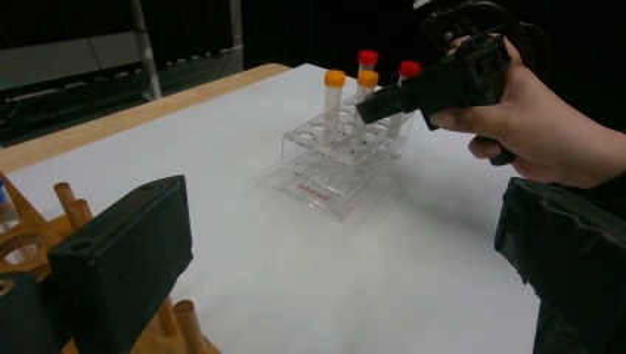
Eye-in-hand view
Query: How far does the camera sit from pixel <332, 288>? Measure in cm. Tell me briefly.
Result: Pixel <332, 288> sits 26.5 centimeters from the camera.
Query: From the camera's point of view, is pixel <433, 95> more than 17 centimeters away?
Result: yes
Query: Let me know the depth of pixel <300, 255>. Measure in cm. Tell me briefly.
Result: The camera sees pixel <300, 255> at a depth of 29.0 centimeters.
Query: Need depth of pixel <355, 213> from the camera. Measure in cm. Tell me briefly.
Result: From the viewpoint of this photo, pixel <355, 213> is 34.0 centimeters away.
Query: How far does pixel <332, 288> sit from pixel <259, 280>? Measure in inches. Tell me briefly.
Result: The actual distance between pixel <259, 280> and pixel <332, 288> is close to 2.4 inches.
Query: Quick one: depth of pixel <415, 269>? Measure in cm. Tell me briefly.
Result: Pixel <415, 269> appears at a camera distance of 28.6 centimeters.
